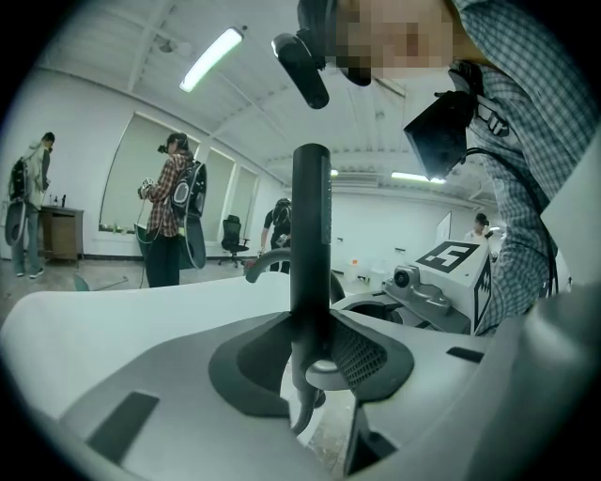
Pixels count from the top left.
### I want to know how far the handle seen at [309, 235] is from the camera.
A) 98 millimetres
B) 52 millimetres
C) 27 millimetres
A) 98 millimetres

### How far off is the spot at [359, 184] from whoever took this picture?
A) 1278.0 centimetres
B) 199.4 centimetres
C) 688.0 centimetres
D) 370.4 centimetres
D) 370.4 centimetres

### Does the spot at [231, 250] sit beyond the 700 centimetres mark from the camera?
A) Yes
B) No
B) No

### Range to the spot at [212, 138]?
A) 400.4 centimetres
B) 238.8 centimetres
B) 238.8 centimetres

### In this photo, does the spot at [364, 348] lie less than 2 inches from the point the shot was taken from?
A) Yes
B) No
B) No

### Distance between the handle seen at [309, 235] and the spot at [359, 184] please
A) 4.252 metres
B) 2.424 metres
A) 4.252 metres

